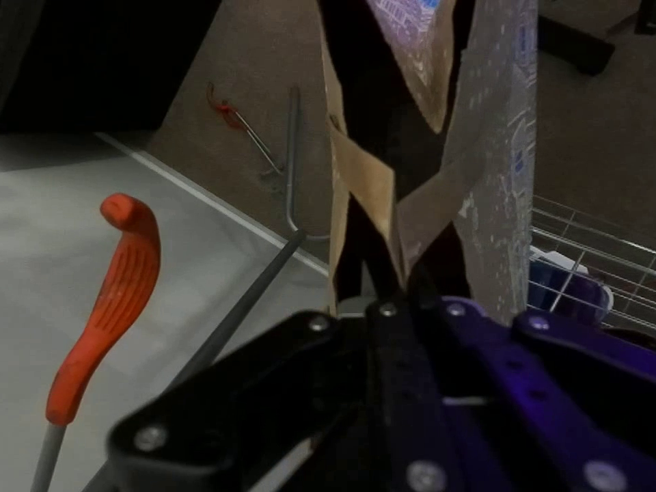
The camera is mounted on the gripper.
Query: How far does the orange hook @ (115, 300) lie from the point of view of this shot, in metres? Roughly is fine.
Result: I'd say 0.25 metres.
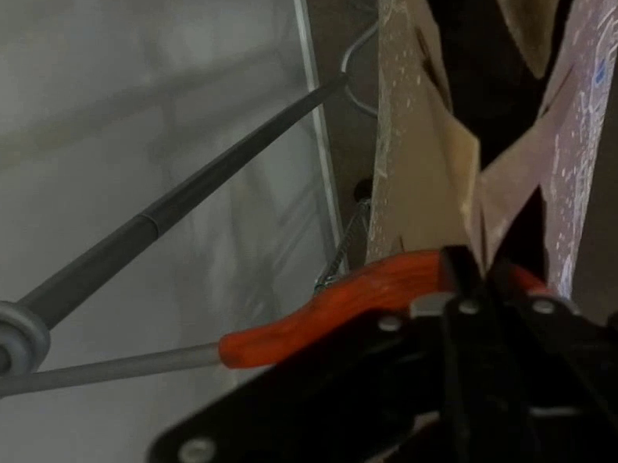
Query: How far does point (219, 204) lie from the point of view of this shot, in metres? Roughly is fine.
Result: I'd say 1.01 metres.
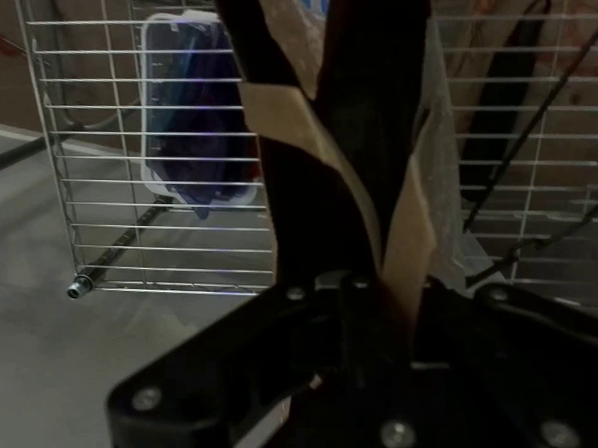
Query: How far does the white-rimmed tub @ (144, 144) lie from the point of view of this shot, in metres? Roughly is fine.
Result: I'd say 0.74 metres.
